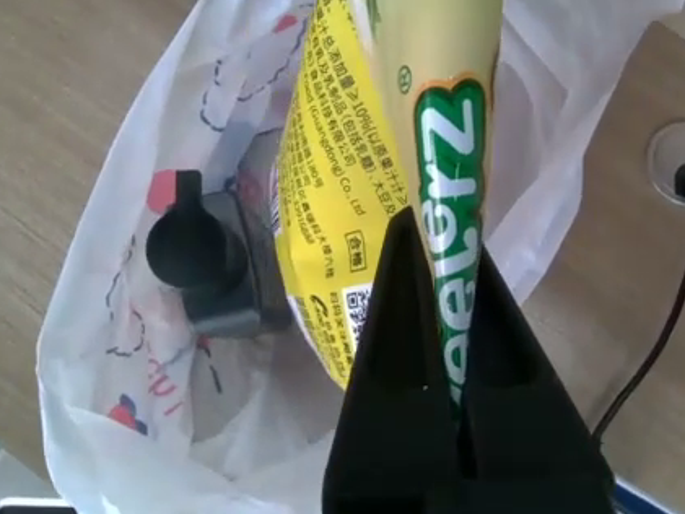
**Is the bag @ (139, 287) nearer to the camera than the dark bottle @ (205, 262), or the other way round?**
I'd say the dark bottle.

